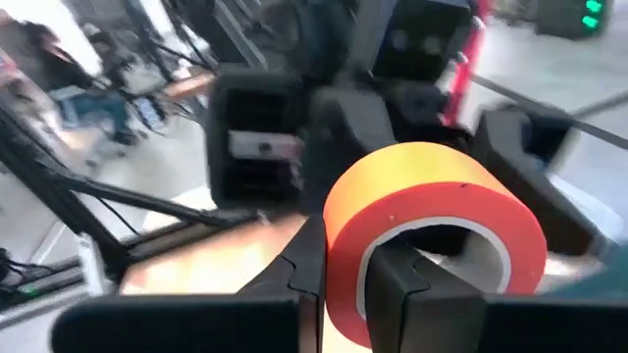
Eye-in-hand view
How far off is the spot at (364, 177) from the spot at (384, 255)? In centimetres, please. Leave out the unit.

2.4

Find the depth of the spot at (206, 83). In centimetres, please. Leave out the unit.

172.0

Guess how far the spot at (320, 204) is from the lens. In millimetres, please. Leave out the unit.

157

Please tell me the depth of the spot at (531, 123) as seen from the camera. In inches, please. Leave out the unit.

6.1

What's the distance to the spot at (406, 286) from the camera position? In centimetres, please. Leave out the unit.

6.2

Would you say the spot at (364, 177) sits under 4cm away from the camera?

No.

